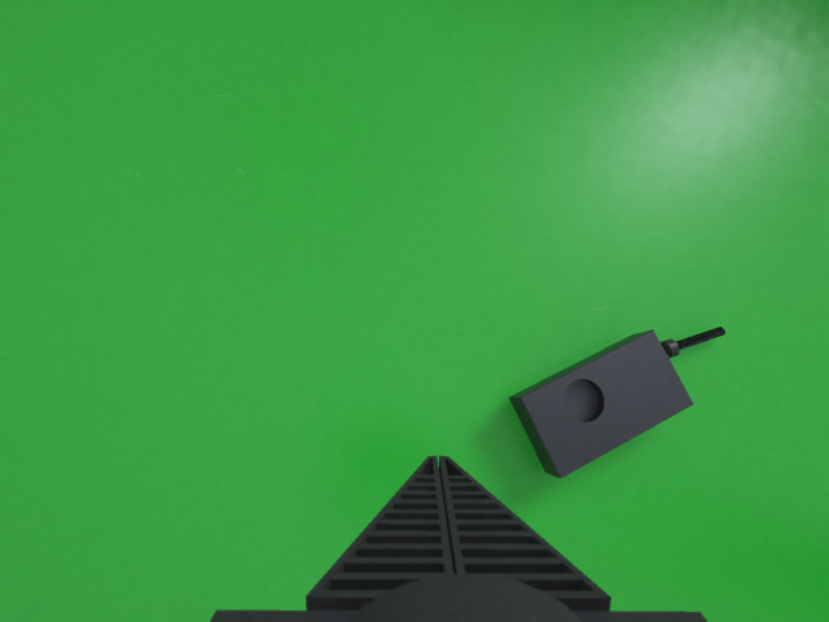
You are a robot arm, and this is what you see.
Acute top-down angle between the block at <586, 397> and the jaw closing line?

26°

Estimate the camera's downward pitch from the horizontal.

77°

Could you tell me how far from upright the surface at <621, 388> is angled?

90°

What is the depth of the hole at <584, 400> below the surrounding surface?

0.3 inches

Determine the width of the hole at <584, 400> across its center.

0.9 inches

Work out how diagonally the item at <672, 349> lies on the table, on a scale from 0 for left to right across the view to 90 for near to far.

18°

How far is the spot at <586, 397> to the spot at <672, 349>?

2.6 inches

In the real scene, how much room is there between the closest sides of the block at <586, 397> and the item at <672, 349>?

0.4 inches

